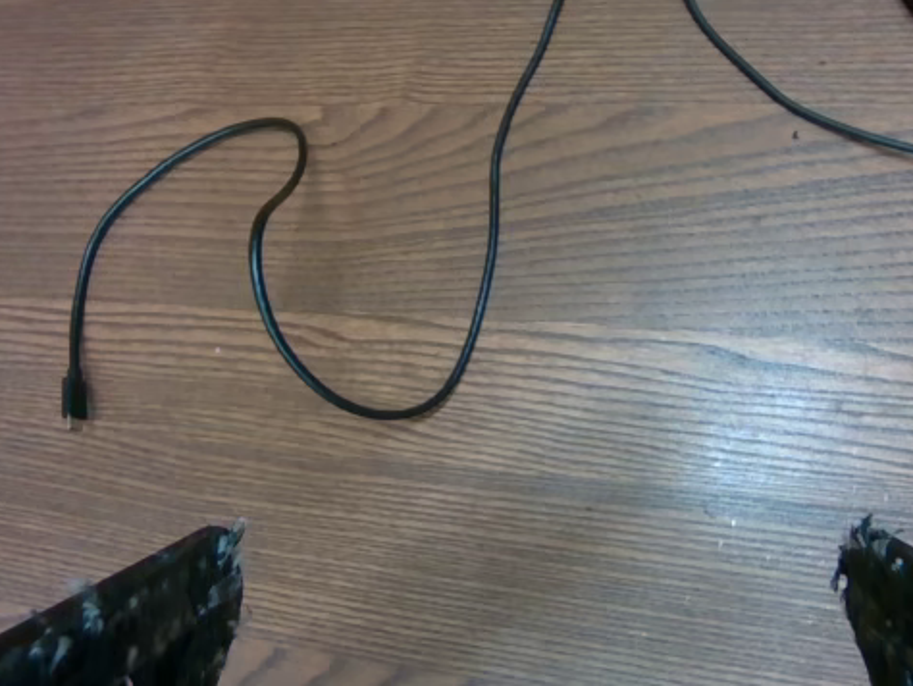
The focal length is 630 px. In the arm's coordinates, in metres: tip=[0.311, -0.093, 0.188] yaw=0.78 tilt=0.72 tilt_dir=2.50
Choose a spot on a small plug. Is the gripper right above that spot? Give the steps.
Small plug: pixel (72, 384)
Going straight down, the gripper lands at: (598, 524)
Gap right in the image ≈ -0.275 m
Gap up in the image ≈ 0.066 m
Image right, in the arm's axes = (cos(yaw), sin(yaw)) = (cos(0.78), sin(0.78)) = (0.711, 0.703)
Image up, in the arm's axes = (-sin(yaw), cos(yaw)) = (-0.703, 0.711)
Move = gap right · image right + gap up · image up = -0.275 · (0.711, 0.703) + 0.066 · (-0.703, 0.711) = (-0.242, -0.146) m
New position = tip + move = (0.311, -0.093) + (-0.242, -0.146) = (0.069, -0.239) m
Length of the move = √((-0.242)² + (-0.146)²) = 0.283 m
Lined up (within 0.02 m)? 0.283 ≥ 0.02, so no
